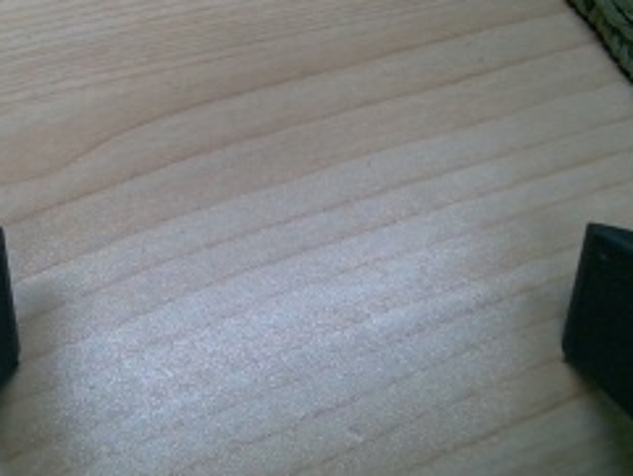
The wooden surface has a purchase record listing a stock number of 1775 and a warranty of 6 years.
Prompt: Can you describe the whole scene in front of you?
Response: I'm looking down at a pale wooden surface with wavy grain lines and a soft patch of reflected light. The dark tips of my gripper show at the left and right edges, with nothing between them. A bit of something dark green and textured pokes into the top right corner.

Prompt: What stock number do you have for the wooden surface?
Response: The wooden surface's stock number is 1775.

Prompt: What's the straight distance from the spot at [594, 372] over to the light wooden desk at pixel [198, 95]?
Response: 8.8 cm

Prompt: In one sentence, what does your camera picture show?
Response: It shows a mostly bare, light wood surface between two black gripper fingers, with a textured greenish item just visible in the top right corner.

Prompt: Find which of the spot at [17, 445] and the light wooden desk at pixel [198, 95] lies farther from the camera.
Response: The light wooden desk at pixel [198, 95]

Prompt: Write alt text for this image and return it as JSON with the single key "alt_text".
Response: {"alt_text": "Close view of a light wood-grain surface between two black gripper fingers, with a green textured edge in the top right corner"}

